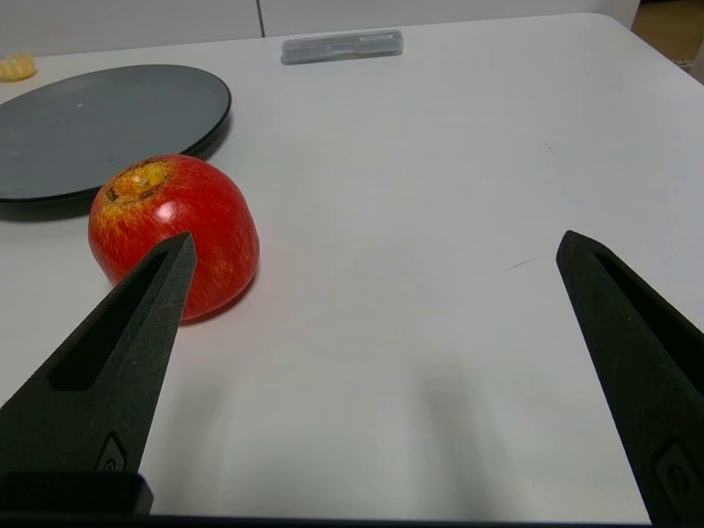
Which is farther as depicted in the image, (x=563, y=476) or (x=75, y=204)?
(x=75, y=204)

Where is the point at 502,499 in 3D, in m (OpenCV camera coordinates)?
(0.053, 0.084, 0.170)

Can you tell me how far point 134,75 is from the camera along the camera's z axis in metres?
0.462

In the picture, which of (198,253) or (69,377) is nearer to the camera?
(69,377)

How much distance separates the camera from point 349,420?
196mm

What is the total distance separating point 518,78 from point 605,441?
36.4 centimetres

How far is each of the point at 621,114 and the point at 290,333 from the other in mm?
326

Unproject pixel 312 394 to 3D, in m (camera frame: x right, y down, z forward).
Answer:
(-0.017, 0.057, 0.206)

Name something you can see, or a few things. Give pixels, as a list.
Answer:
- apple [175,224]

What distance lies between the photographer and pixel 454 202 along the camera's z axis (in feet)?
1.000

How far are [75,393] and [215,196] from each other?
0.161m

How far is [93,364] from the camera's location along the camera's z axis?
86mm

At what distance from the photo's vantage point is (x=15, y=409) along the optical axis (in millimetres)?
71

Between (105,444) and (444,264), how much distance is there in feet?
0.690

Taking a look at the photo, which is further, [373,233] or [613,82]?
[613,82]

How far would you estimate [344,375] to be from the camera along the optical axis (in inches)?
8.37

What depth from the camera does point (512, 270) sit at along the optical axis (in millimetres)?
257

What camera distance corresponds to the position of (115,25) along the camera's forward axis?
1.904 feet
